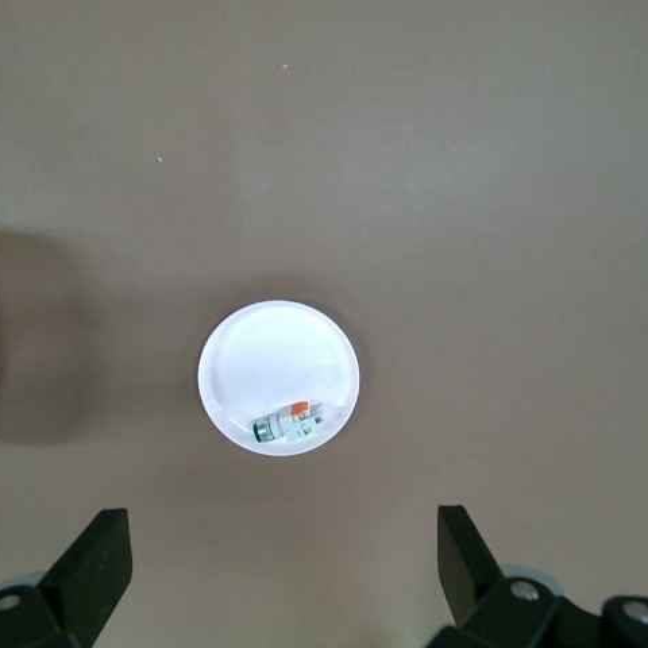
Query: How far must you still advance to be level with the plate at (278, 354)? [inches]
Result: It's 17 in.
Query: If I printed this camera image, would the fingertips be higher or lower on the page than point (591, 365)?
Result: The fingertips are lower in the camera image.
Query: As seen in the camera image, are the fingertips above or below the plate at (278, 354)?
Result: In the camera image, the fingertips are below the plate at (278, 354).
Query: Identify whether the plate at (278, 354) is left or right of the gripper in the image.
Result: Left, as far as I can tell.
